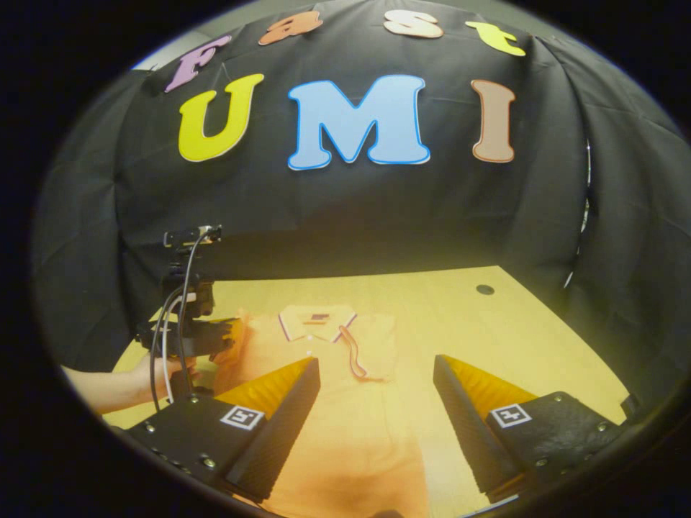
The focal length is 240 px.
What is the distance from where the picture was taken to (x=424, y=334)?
418mm

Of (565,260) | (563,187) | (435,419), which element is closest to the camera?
(435,419)

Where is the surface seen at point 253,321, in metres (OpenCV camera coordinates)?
(-0.212, 0.158, 0.476)

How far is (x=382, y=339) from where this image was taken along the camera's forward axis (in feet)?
1.355

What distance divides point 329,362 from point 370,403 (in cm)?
11.4

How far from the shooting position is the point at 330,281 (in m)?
0.651

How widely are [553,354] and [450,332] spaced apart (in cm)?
24.3

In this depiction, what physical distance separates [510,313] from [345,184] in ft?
1.772

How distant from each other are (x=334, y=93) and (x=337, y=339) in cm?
65.5

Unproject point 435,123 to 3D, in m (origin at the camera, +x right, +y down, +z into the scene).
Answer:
(0.207, -0.388, 0.447)

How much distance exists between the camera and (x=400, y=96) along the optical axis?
421 mm

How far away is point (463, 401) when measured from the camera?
78mm

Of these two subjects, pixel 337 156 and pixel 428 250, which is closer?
pixel 337 156

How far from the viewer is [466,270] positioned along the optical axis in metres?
0.656

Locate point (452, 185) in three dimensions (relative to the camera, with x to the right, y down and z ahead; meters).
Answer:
(0.275, -0.222, 0.531)

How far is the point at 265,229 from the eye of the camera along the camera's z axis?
23.74 inches

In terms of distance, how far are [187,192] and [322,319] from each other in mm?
580

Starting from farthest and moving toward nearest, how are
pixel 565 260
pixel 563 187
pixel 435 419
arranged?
pixel 565 260
pixel 563 187
pixel 435 419

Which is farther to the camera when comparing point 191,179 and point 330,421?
point 191,179

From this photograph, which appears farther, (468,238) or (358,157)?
(468,238)

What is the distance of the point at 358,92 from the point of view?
43.2cm

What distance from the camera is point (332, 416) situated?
10.21 inches

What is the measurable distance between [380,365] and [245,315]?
34.6cm
